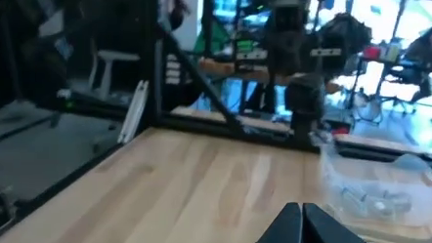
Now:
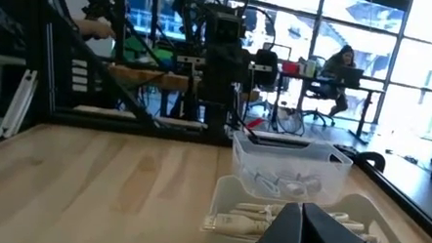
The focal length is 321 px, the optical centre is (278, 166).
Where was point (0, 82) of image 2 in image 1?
[110, 76]
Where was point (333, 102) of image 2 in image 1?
[416, 88]
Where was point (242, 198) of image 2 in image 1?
hidden
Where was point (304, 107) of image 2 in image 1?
[383, 93]
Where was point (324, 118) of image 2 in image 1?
[404, 105]
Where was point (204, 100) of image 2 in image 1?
[292, 107]
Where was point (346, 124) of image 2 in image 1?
[429, 111]
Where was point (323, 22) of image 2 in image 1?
[409, 0]
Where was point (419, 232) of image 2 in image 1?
out of view
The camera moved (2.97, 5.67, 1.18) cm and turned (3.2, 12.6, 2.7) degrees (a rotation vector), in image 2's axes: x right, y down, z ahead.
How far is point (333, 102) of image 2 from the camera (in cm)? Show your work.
In image 1: (416, 88)
Lens distortion: small
With the camera's turn undone = (416, 88) rotated by (-3.2, -12.6, -2.7) degrees = (334, 107)
Shift in y = 107 - 102 = 5 px, too small to triangulate
Estimated depth ~ 446.2 cm
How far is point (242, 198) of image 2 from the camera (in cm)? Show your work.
In image 1: hidden, so can't triangulate
Estimated depth ~ 40.3 cm
